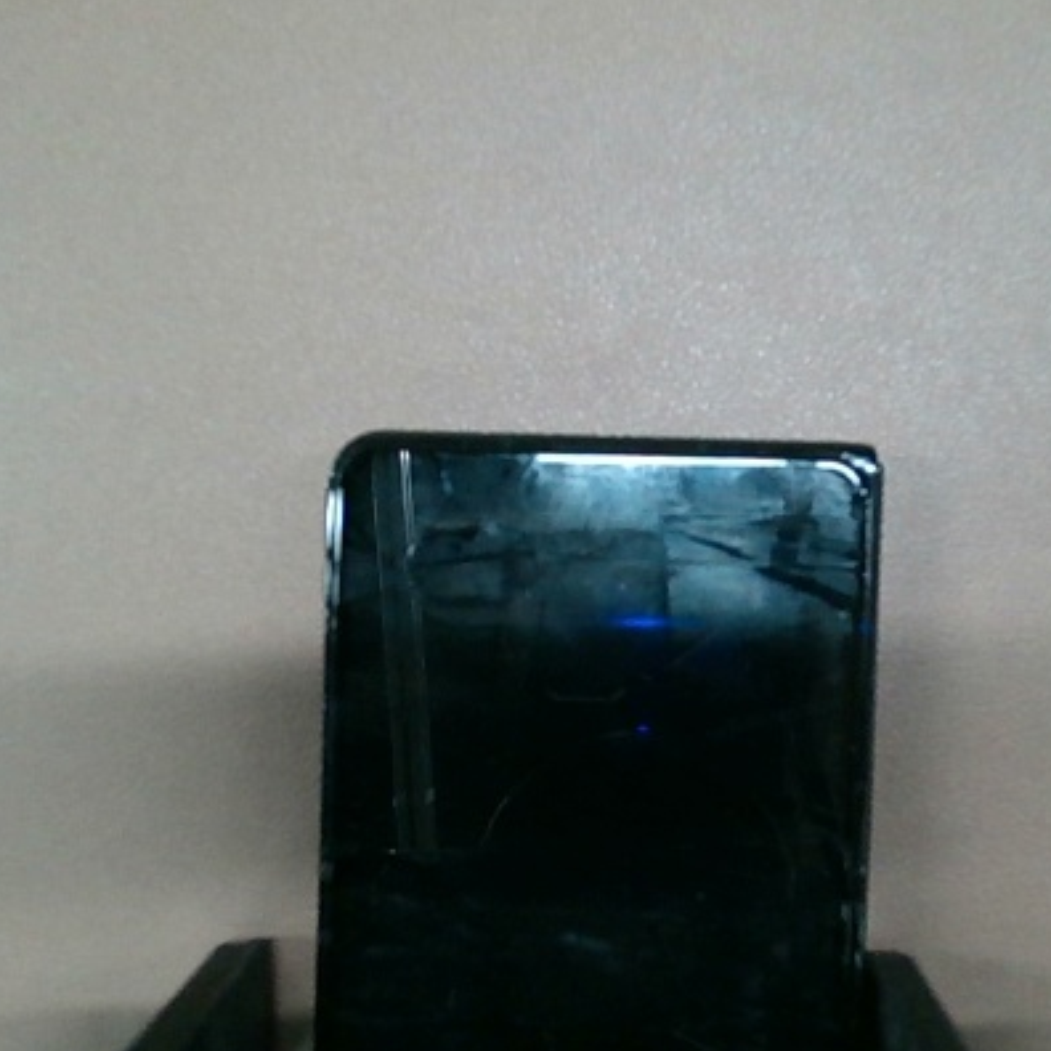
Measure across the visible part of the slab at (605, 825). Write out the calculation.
True span ≈ 6.7 cm
Opposite edges: (321, 820), (868, 830)
Span in the image = √((868 - 321)² + (830 - 820)²) = 547 px
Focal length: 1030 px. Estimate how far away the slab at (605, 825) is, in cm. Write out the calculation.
Distance = focal length × true span / span in the image = 1030 × 6.7 / 547 = 12.6 cm
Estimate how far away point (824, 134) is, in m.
0.135
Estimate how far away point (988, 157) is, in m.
0.134
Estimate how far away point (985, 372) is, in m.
0.136
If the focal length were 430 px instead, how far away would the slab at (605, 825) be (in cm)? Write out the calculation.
Distance = focal length × true span / span in the image = 430 × 6.7 / 547 = 5.3 cm
